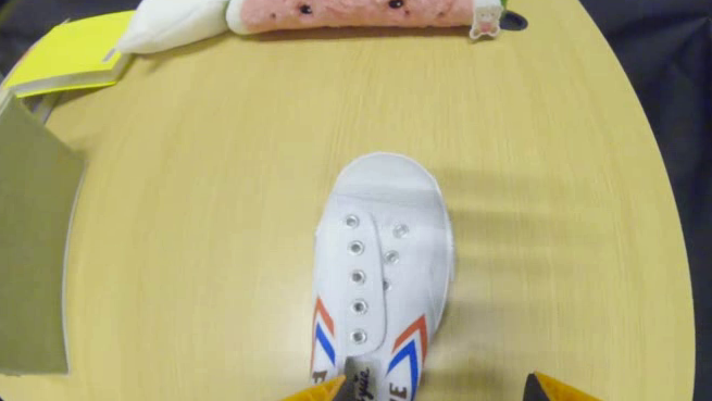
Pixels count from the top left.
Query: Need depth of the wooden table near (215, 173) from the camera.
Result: Around 28.8 cm.
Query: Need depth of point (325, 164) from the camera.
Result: Around 27.8 cm.
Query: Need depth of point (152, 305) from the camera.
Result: Around 23.1 cm.
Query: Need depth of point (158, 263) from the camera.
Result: Around 25.0 cm.
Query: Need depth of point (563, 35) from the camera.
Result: Around 33.9 cm.
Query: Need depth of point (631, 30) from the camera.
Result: Around 48.7 cm.
